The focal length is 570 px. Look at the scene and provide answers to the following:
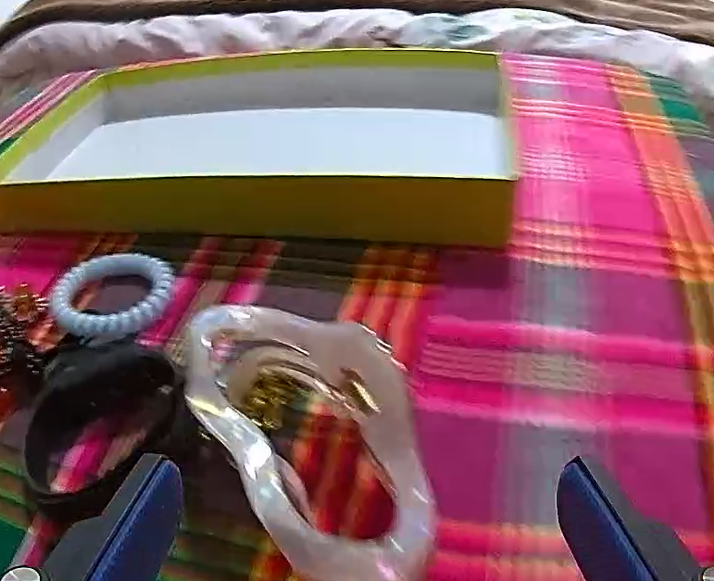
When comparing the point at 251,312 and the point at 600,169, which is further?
the point at 600,169

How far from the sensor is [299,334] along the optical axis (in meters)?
0.153

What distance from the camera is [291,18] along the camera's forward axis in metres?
0.694

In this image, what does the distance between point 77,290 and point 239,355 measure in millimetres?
112

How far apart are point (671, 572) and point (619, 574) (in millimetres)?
11

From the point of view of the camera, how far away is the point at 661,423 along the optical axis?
16.0 centimetres

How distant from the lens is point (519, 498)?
0.486ft

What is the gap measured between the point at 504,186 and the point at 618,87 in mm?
221

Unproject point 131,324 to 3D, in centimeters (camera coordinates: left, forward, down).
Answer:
(8.5, 20.3, 1.2)

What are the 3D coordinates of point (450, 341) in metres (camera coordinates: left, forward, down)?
(-0.032, 0.194, 0.017)

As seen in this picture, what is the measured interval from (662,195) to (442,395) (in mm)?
167

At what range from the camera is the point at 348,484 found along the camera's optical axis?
0.157 metres

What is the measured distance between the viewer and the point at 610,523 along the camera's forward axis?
84 millimetres

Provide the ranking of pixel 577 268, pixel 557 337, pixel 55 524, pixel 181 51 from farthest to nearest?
pixel 181 51 > pixel 577 268 > pixel 557 337 > pixel 55 524

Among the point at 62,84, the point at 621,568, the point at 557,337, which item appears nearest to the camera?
the point at 621,568

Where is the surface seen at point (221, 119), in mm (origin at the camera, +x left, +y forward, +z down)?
(85, 342, -108)

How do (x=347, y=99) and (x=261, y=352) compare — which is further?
(x=347, y=99)

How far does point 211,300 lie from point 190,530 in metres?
0.097

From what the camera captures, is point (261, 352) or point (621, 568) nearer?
point (621, 568)

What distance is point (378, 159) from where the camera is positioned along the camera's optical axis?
0.287m

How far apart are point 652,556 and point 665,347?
13.0cm

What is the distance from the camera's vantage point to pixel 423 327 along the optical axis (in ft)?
0.658

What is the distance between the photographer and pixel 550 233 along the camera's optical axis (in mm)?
236
